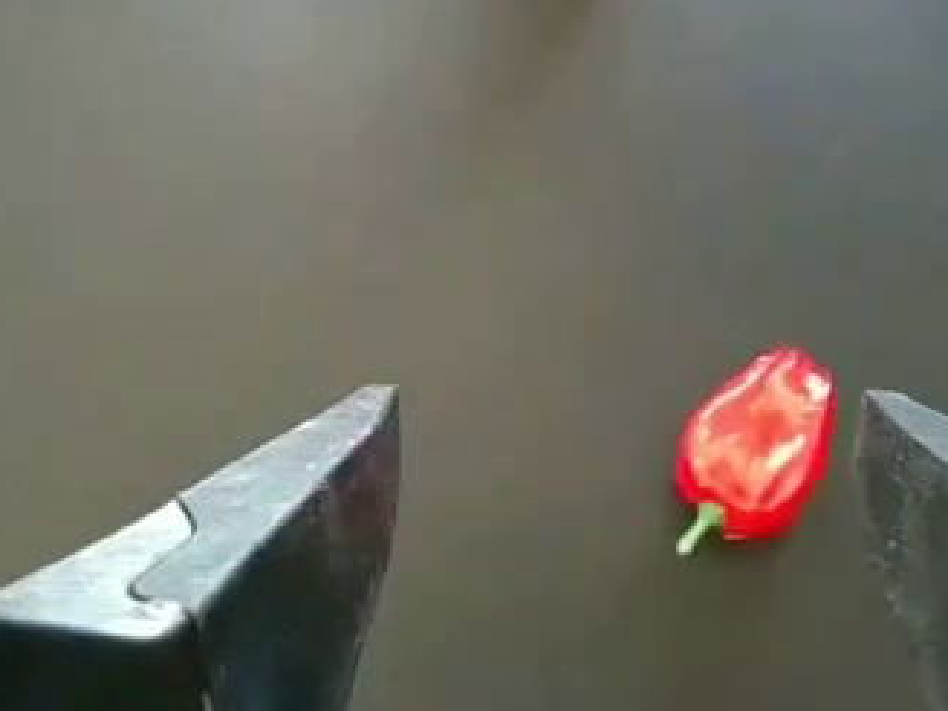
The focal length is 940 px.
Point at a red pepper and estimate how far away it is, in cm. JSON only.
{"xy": [758, 429], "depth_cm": 18.1}
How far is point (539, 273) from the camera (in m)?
0.21
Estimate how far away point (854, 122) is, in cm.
23.1
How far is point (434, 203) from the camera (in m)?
0.21
